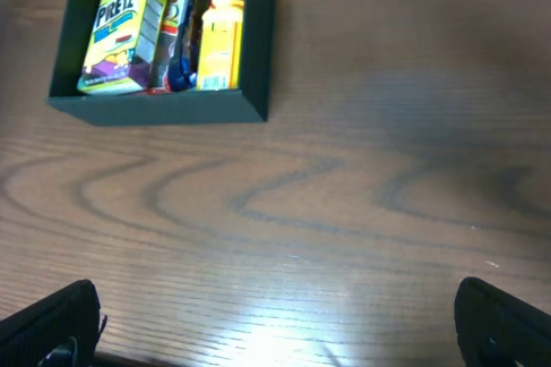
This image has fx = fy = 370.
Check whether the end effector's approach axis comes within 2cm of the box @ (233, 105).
No
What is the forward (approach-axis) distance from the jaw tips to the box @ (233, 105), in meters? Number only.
0.26
